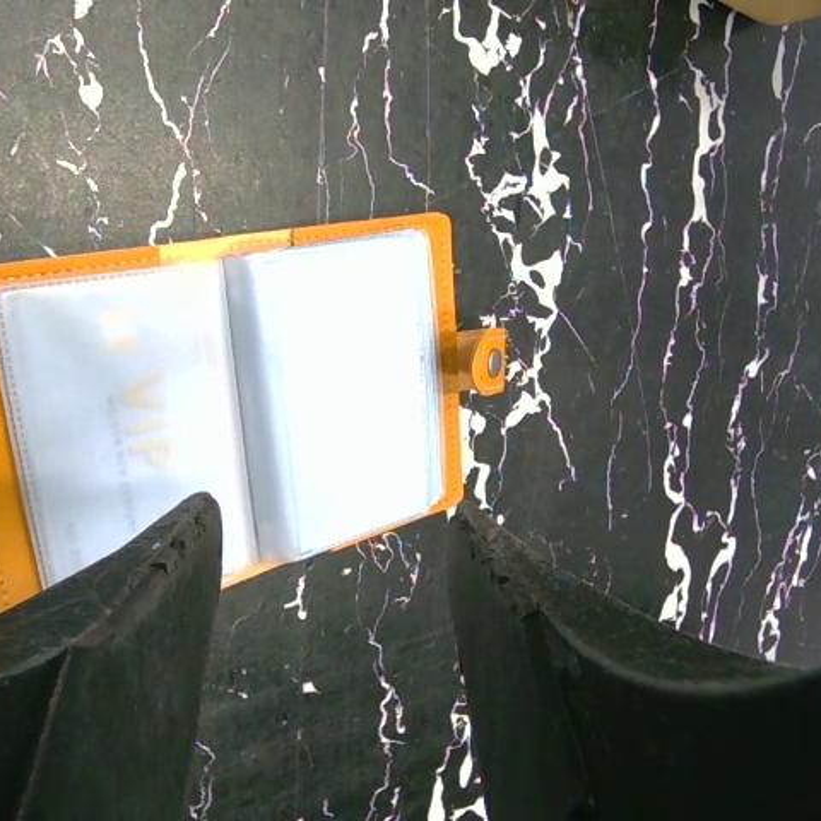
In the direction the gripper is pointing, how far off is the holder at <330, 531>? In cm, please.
4.1 cm
